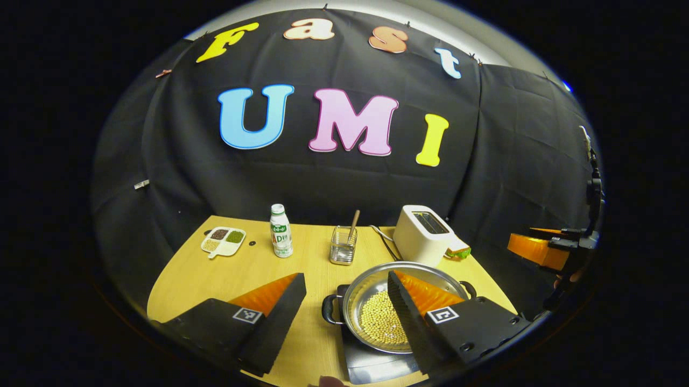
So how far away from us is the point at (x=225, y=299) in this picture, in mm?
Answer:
305 mm
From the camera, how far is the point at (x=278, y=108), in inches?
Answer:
21.8 in
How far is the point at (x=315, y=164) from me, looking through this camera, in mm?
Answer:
683 mm
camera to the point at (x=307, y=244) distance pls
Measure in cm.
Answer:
60.3 cm
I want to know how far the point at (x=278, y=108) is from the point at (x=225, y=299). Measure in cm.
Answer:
75.3 cm
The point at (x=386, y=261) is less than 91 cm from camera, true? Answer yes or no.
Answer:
yes
